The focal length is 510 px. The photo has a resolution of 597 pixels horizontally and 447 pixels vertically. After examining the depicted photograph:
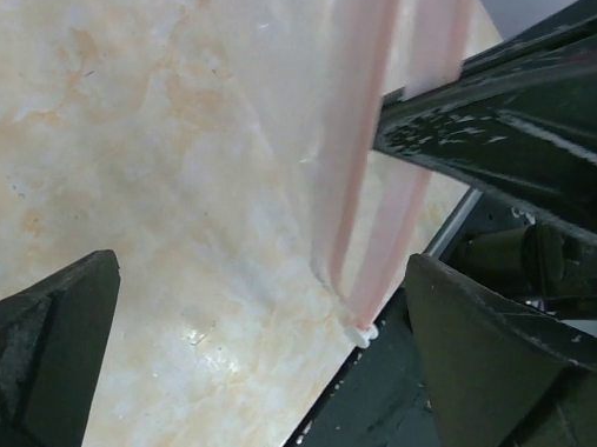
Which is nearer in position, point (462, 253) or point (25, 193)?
point (25, 193)

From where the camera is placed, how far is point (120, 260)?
289mm

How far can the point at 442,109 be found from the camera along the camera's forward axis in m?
0.15

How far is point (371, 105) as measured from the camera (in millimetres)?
155

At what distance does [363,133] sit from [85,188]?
187mm

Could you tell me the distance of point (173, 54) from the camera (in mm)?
328

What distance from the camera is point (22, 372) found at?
8.9cm

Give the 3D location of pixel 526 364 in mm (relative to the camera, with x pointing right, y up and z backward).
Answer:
(36, -22, -85)

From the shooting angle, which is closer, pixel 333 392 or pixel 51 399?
pixel 51 399

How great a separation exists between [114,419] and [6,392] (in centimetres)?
21.3

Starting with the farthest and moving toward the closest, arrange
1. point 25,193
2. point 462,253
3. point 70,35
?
point 462,253, point 70,35, point 25,193

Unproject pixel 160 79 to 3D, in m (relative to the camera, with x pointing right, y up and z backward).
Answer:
(-0.090, 0.094, -0.320)

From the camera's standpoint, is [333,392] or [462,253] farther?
[462,253]

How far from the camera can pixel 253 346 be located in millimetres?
334

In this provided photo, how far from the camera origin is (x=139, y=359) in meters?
0.29

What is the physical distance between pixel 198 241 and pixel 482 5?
0.45 m

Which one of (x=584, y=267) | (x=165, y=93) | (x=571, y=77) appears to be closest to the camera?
(x=571, y=77)

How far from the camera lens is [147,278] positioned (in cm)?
29.7

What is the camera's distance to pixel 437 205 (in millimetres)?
469

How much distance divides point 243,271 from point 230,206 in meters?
0.04

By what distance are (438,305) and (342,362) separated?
10.33 inches

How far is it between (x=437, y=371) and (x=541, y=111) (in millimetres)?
77

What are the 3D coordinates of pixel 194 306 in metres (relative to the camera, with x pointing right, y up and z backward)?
(-0.065, -0.051, -0.313)
